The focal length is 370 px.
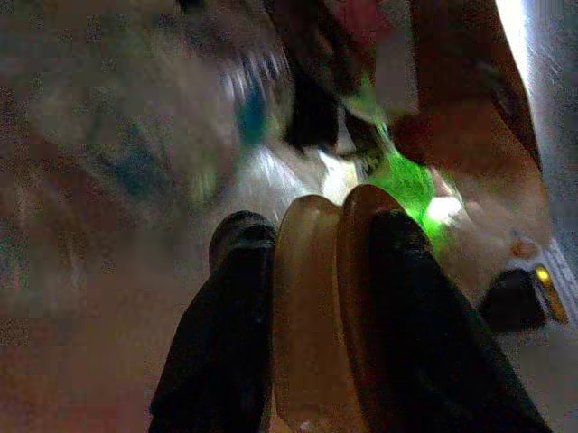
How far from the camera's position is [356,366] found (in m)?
0.06

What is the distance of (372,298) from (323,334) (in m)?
0.01

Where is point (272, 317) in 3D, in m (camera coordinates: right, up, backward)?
(-0.004, -0.019, -0.070)

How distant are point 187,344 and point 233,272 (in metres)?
0.01

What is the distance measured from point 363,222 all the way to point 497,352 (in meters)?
0.04

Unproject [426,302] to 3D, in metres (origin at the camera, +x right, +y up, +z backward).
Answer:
(0.022, -0.014, -0.060)

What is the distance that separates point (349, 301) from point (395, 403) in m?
0.02

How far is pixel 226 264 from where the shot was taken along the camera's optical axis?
0.233ft

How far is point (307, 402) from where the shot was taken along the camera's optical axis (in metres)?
0.07

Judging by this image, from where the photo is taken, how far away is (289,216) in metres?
0.10

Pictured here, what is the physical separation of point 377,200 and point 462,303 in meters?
0.04

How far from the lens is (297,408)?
6.6 cm

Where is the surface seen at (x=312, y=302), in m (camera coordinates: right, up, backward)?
(0.004, -0.017, -0.071)

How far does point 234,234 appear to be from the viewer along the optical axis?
8.3cm

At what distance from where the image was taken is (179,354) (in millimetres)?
60

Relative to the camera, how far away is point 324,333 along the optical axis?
6.7 centimetres

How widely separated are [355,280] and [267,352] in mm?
21

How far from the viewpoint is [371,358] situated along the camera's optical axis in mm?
63
